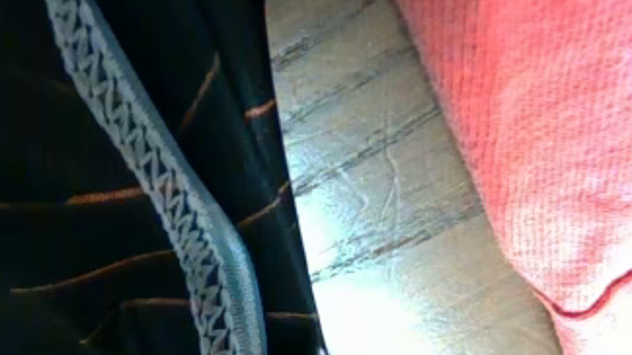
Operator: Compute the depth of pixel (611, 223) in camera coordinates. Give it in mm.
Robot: 79
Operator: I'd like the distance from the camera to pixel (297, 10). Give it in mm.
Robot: 64
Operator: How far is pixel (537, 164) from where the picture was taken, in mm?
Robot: 71
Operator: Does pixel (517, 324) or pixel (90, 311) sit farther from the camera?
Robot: pixel (517, 324)
